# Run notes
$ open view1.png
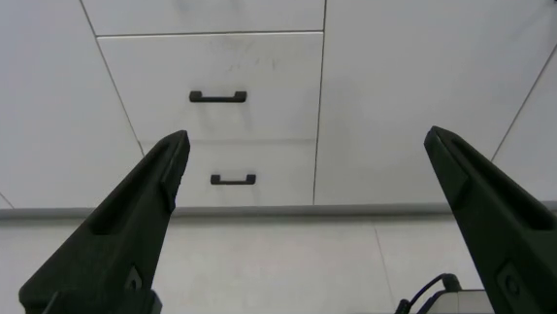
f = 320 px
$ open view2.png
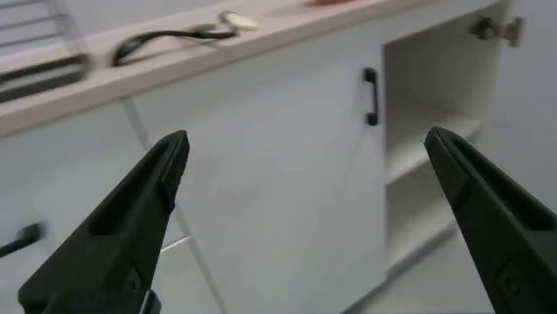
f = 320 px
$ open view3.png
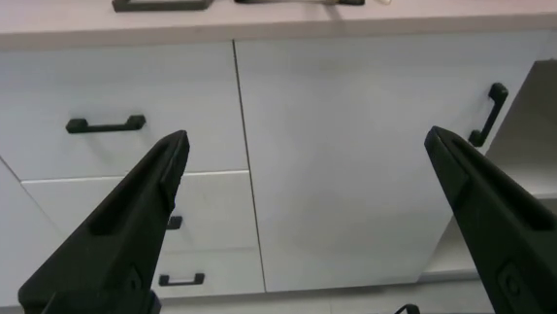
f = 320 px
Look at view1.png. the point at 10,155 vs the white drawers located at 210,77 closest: white drawers located at 210,77
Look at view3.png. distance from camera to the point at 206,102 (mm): 429
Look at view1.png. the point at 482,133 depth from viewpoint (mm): 636
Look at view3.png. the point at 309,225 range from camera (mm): 606
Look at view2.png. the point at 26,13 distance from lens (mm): 747
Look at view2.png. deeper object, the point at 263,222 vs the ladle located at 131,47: point at 263,222
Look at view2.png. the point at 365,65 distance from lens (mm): 522
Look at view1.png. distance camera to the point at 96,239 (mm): 81
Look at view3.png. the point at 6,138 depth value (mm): 469
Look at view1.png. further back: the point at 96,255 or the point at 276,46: point at 276,46
